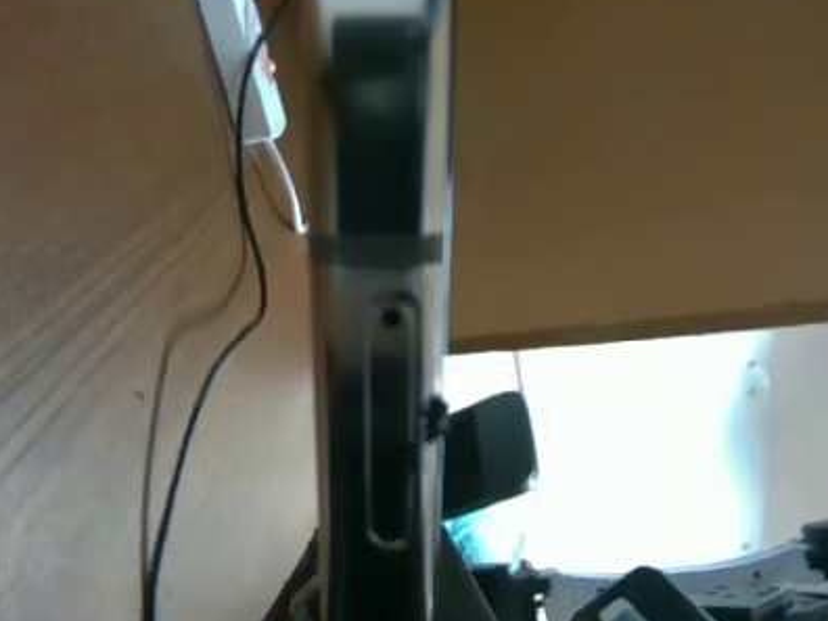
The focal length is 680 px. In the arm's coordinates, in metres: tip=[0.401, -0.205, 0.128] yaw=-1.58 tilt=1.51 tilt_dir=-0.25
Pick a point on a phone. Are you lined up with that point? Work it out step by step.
Phone: pixel (379, 189)
Going straight down, the gripper lands: left of the picture
Offset right in the picture ≈ -0.058 m, after correcting for the viewing angle (in raw pixels, the point is right of the landing spot)
Offset up in the picture ≈ -0.003 m
Picture right, in the arm's axes = (cos(yaw), sin(yaw)) = (cos(-1.58), sin(-1.58)) = (-0.009, -1.000)
Picture up, in the arm's axes = (-sin(yaw), cos(yaw)) = (1.000, -0.009)
Move = offset right × picture right + offset up × picture up = -0.058 × (-0.009, -1.000) + (-0.003) × (1.000, -0.009) = (-0.002, 0.058) m
Target = tip + move = (0.401, -0.205) + (-0.002, 0.058) = (0.399, -0.147) m
Distance to move = √((-0.002)² + 0.058²) = 0.058 m
Lined up (within 0.02 m)? 0.058 ≥ 0.02, so no
